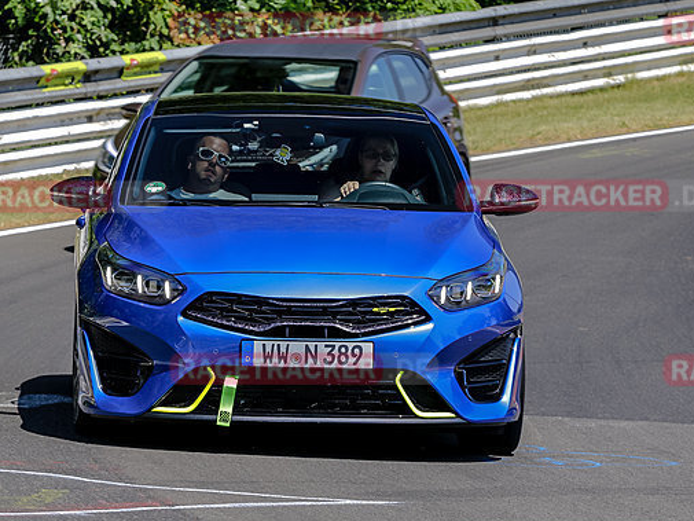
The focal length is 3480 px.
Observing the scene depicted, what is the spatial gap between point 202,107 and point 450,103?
1206 cm

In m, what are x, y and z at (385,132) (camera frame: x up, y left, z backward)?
(0.65, -0.19, -17.61)

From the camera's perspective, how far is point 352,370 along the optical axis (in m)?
14.3

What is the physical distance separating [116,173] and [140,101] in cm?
1817

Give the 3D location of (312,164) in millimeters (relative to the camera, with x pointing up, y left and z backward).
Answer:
(511, 182, -18449)

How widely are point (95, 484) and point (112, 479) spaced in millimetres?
225

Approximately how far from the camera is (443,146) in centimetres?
1767

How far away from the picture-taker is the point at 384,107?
719 inches

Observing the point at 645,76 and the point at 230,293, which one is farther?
the point at 645,76

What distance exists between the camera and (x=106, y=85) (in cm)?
3568

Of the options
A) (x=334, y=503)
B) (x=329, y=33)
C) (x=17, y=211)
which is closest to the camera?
(x=334, y=503)

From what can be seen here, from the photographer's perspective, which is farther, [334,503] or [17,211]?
[17,211]

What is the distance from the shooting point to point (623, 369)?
62.8ft

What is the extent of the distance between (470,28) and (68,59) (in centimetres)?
514

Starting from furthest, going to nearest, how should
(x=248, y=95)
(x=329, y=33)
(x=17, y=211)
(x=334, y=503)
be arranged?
(x=329, y=33) → (x=17, y=211) → (x=248, y=95) → (x=334, y=503)

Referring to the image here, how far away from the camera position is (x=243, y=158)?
1866 cm

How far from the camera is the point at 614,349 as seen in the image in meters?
20.1

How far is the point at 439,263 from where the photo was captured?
15.0 meters

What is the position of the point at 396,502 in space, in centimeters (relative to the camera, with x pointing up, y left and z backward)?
(-93, -19, -1331)

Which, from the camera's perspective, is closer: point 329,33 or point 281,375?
point 281,375

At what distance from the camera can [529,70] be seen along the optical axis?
43104mm

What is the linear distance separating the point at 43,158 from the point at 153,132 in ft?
52.7

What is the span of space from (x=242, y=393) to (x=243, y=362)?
0.64 ft
